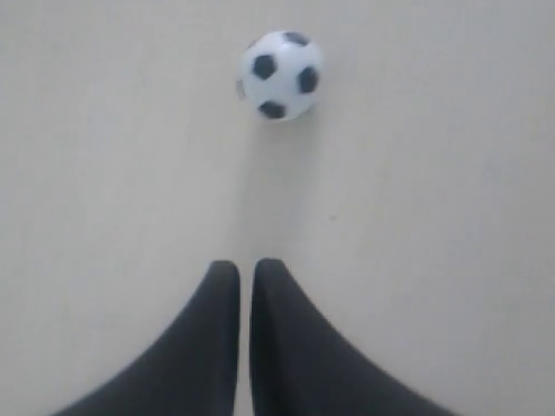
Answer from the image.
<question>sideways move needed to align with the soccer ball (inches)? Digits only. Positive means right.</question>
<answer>0.4</answer>
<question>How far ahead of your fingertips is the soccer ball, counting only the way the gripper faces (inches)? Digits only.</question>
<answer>4.1</answer>
